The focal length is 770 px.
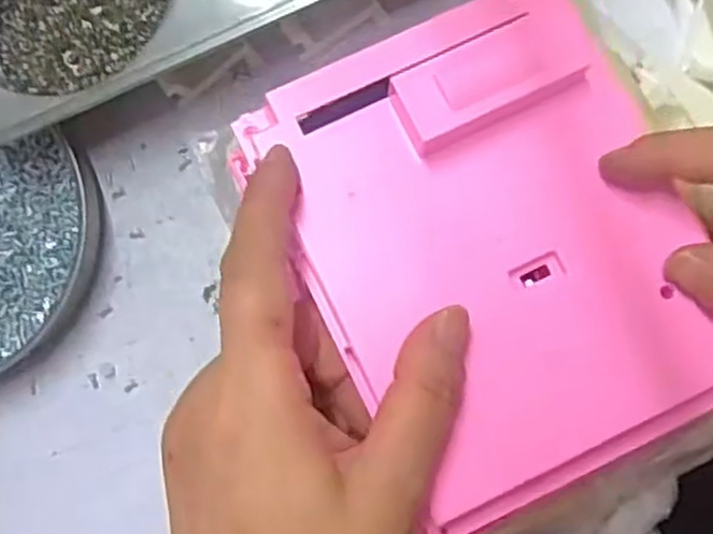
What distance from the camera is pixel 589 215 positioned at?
25.2cm

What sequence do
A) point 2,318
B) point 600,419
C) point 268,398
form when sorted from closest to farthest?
point 268,398 < point 600,419 < point 2,318

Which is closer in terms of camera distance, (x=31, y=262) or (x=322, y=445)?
(x=322, y=445)

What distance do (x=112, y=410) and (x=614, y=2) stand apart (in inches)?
10.78

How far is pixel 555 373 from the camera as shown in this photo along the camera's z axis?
0.247m

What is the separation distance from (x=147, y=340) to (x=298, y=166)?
13.1cm

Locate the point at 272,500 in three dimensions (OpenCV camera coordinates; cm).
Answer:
(-2.2, 6.2, 20.7)

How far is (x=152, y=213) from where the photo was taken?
0.344 meters

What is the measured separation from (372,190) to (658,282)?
0.317 feet

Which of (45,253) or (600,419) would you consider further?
(45,253)

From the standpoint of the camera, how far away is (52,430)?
1.116 ft

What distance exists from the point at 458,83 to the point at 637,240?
0.077m

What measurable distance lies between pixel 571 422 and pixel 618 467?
0.041 meters

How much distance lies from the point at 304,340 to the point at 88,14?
0.162 meters

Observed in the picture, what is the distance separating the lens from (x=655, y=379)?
24.2 cm

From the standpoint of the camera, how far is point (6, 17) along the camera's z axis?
0.312 metres

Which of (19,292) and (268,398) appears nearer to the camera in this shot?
(268,398)

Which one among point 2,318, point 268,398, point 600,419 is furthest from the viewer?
point 2,318

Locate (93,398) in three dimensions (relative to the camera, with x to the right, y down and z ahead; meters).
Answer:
(-0.115, 0.057, 0.338)

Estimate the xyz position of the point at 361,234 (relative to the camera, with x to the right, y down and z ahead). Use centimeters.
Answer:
(0.2, -1.0, 25.2)

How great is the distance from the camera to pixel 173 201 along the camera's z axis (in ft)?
1.121

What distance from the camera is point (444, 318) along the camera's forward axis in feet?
0.761

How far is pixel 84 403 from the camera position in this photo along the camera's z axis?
0.339 metres
